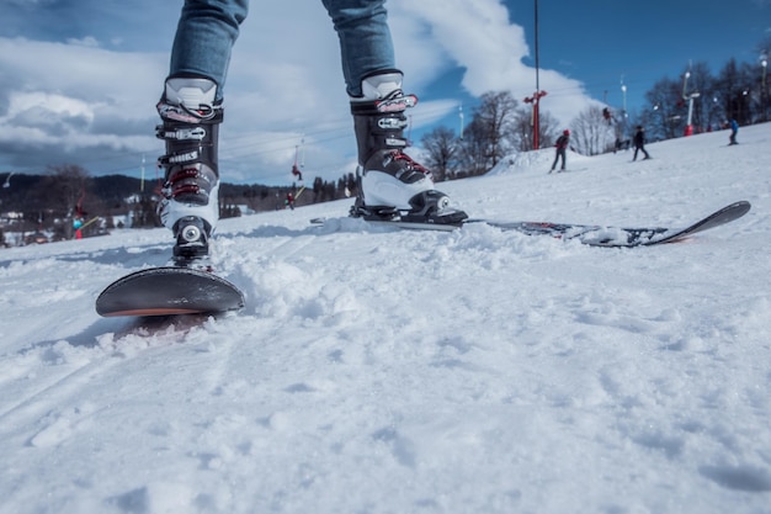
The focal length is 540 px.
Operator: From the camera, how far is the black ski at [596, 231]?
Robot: 1.11 metres
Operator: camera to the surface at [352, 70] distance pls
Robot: 1.49 metres
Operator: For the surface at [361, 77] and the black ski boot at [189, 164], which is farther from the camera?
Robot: the surface at [361, 77]
